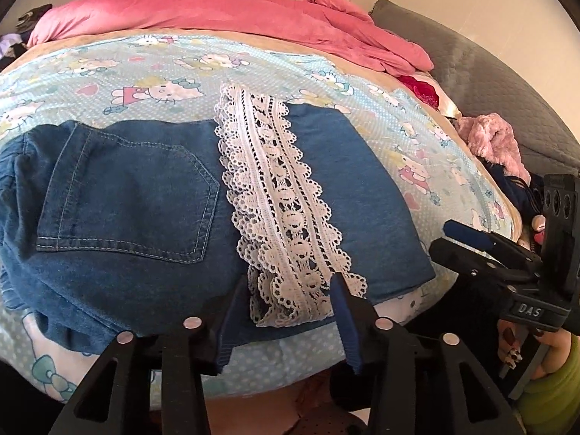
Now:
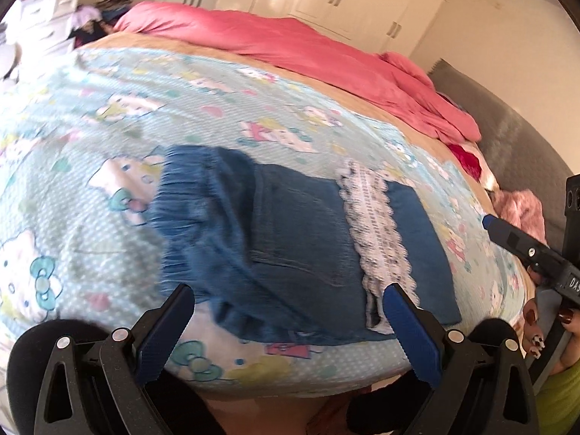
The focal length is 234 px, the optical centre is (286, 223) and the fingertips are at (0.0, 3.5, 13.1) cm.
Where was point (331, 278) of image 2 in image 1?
[179, 251]
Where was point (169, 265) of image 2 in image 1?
[2, 274]
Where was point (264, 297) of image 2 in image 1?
[57, 298]
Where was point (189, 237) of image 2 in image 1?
out of view
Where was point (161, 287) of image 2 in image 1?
[4, 299]
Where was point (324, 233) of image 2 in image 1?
[176, 187]
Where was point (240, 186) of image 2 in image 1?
[46, 162]
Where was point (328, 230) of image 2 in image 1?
[183, 183]
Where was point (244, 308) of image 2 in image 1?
[49, 315]
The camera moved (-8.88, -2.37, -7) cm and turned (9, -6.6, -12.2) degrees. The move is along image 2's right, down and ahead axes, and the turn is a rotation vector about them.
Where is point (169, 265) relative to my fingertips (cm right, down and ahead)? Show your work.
Same point in image 1: (2, 274)
Lens distortion: too large to triangulate
Depth by eye ≈ 13.7 cm
Right of the camera ≈ -7.7 cm
Down from the camera ≈ 2.8 cm
Offset = (right, down, depth) - fingertips = (-7.7, 2.8, 13.7) - (0.0, 3.5, 13.1) = (-7.7, -0.7, 0.6) cm
Is that point where the fingertips would close? no
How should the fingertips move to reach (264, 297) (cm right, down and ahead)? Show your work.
Same point in image 1: (57, 298)
Lens distortion: too large to triangulate
Depth by eye ≈ 14.0 cm
Right of the camera ≈ -1.4 cm
Down from the camera ≈ 4.6 cm
Offset = (right, down, depth) - fingertips = (-1.4, 4.6, 14.0) - (0.0, 3.5, 13.1) = (-1.4, 1.1, 0.9) cm
Is that point where the fingertips would close? maybe
